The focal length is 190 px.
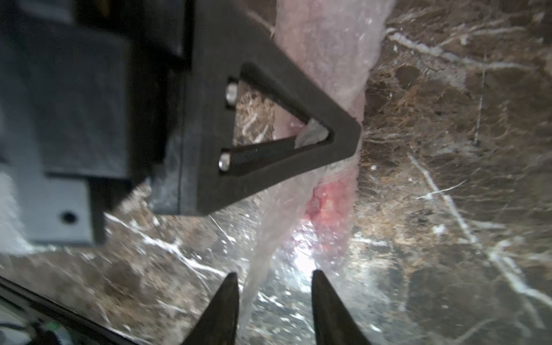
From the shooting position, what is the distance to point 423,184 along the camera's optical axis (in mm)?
157

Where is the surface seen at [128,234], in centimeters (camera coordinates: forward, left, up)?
(26.4, 19.9, -8.0)

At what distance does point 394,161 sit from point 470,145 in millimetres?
51

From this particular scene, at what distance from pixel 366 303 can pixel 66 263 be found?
44.7 cm

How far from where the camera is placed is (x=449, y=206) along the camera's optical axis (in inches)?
6.04

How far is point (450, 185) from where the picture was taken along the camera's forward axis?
152 mm

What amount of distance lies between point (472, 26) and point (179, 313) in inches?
15.61

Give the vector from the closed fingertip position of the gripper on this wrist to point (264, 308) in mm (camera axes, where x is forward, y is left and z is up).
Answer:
(120, 12, -91)

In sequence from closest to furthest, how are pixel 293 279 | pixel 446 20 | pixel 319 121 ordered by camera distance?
pixel 319 121, pixel 446 20, pixel 293 279

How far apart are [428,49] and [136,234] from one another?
361 millimetres

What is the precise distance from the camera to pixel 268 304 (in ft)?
0.70

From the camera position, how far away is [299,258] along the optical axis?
19.4 cm

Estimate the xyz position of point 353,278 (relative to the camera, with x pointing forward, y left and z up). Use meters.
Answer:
(0.182, -0.074, -0.094)

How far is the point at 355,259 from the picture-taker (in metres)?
0.18

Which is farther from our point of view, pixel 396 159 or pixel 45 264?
pixel 45 264

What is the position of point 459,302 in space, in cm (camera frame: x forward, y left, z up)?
(16.0, -15.3, -10.1)

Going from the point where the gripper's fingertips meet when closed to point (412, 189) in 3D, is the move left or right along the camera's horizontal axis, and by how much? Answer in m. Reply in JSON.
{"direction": "right", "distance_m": 0.113}

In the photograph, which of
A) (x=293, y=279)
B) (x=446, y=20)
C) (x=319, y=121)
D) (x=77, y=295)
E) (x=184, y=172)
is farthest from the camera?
(x=77, y=295)

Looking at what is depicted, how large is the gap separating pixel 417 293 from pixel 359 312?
0.175 feet

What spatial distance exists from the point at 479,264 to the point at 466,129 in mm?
100

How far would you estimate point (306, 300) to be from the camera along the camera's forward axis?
0.654 feet

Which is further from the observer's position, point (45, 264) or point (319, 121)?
point (45, 264)

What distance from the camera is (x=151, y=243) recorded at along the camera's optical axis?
9.97 inches

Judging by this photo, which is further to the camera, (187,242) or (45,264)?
(45,264)

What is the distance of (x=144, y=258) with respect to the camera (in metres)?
0.26

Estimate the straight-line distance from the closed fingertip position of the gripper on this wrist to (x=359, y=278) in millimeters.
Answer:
124

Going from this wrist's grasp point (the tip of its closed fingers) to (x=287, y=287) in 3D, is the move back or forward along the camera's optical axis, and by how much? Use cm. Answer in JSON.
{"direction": "forward", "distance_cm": 10.8}
